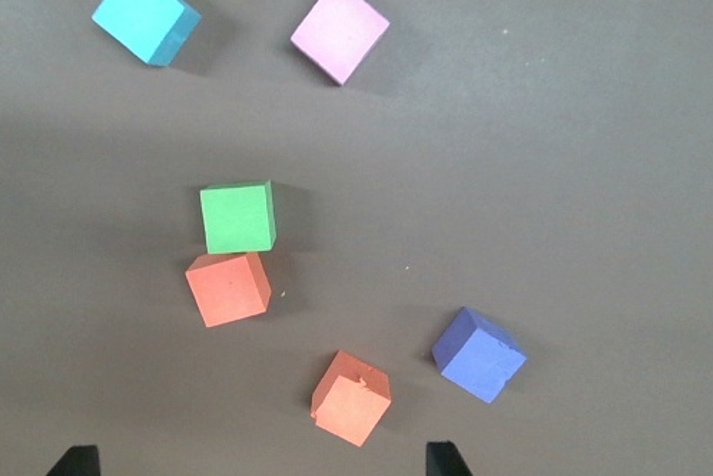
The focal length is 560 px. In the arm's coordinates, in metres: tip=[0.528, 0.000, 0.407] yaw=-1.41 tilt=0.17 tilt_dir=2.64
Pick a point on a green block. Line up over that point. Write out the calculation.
Green block: at (238, 218)
Going straight down, the gripper lands at: (327, 208)
Offset right in the image ≈ -0.079 m
Offset up in the image ≈ 0.002 m
Image right, in the arm's axes = (cos(yaw), sin(yaw)) = (cos(-1.41), sin(-1.41)) = (0.160, -0.987)
Image up, in the arm's axes = (-sin(yaw), cos(yaw)) = (0.987, 0.160)
Move = offset right × image right + offset up × image up = -0.079 × (0.160, -0.987) + 0.002 × (0.987, 0.160) = (-0.011, 0.078) m
New position = tip + move = (0.528, 0.000) + (-0.011, 0.078) = (0.517, 0.078) m
Distance to move = √((-0.011)² + 0.078²) = 0.079 m
Lined up before the move (within 0.02 m)? 0.079 ≥ 0.02, so no
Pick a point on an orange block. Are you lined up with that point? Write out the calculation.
Orange block: at (350, 403)
Going straight down, the gripper lands at: (327, 208)
Offset right in the image ≈ 0.024 m
Offset up in the image ≈ -0.184 m
Image right, in the arm's axes = (cos(yaw), sin(yaw)) = (cos(-1.41), sin(-1.41)) = (0.160, -0.987)
Image up, in the arm's axes = (-sin(yaw), cos(yaw)) = (0.987, 0.160)
Move = offset right × image right + offset up × image up = 0.024 × (0.160, -0.987) + (-0.184) × (0.987, 0.160) = (-0.178, -0.053) m
New position = tip + move = (0.528, 0.000) + (-0.178, -0.053) = (0.350, -0.053) m
Distance to move = √((-0.178)² + (-0.053)²) = 0.186 m
Lined up (within 0.02 m)? 0.186 ≥ 0.02, so no
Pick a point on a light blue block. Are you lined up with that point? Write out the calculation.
Light blue block: at (141, 10)
Going straight down, the gripper lands at: (327, 208)
Offset right in the image ≈ -0.154 m
Offset up in the image ≈ 0.181 m
Image right, in the arm's axes = (cos(yaw), sin(yaw)) = (cos(-1.41), sin(-1.41)) = (0.160, -0.987)
Image up, in the arm's axes = (-sin(yaw), cos(yaw)) = (0.987, 0.160)
Move = offset right × image right + offset up × image up = -0.154 × (0.160, -0.987) + 0.181 × (0.987, 0.160) = (0.154, 0.181) m
New position = tip + move = (0.528, 0.000) + (0.154, 0.181) = (0.682, 0.181) m
Distance to move = √(0.154² + 0.181²) = 0.238 m
Lined up (within 0.02 m)? 0.238 ≥ 0.02, so no
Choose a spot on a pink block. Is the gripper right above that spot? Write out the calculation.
Pink block: at (341, 27)
Going straight down, the gripper lands at: (327, 208)
Offset right in the image ≈ 0.015 m
Offset up in the image ≈ 0.162 m
Image right, in the arm's axes = (cos(yaw), sin(yaw)) = (cos(-1.41), sin(-1.41)) = (0.160, -0.987)
Image up, in the arm's axes = (-sin(yaw), cos(yaw)) = (0.987, 0.160)
Move = offset right × image right + offset up × image up = 0.015 × (0.160, -0.987) + 0.162 × (0.987, 0.160) = (0.162, 0.011) m
New position = tip + move = (0.528, 0.000) + (0.162, 0.011) = (0.690, 0.011) m
Distance to move = √(0.162² + 0.011²) = 0.162 m
Lined up (within 0.02 m)? 0.162 ≥ 0.02, so no
